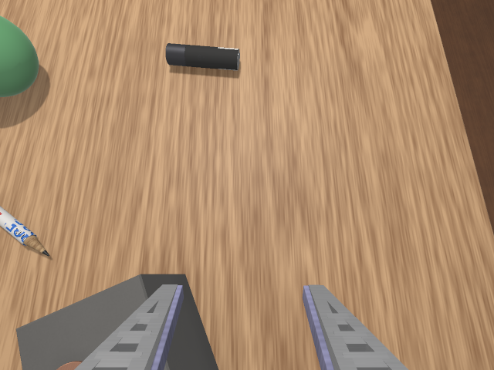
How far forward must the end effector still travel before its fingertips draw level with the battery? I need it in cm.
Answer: 20.5
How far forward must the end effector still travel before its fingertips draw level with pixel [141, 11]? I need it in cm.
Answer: 26.5
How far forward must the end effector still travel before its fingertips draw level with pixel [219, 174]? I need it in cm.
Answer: 15.1
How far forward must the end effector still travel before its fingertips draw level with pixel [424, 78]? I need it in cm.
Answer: 20.3
